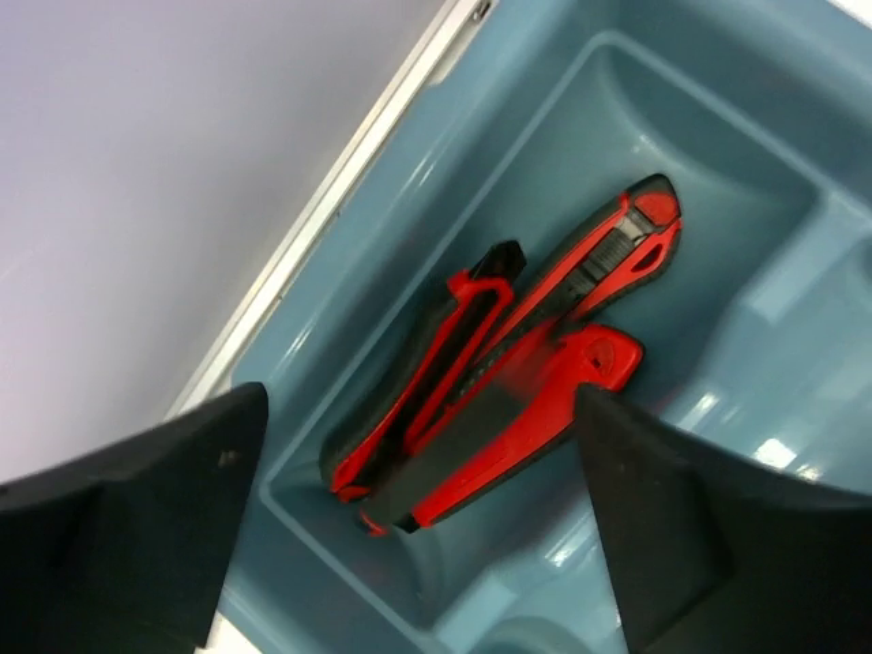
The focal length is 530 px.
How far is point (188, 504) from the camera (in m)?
0.10
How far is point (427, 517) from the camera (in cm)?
25.7
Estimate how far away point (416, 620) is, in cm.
24.3
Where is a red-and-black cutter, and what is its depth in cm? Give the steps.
Position in the image: (446, 337)
Opposite edges: (331, 491), (517, 244)
Size in the image = sqrt((517 - 331)^2 + (491 - 244)^2) = 309 px
Physical size ≈ 14.7 cm
Distance = focal length * physical size / size in the image = 530 * 14.7 / 309 = 25.2 cm
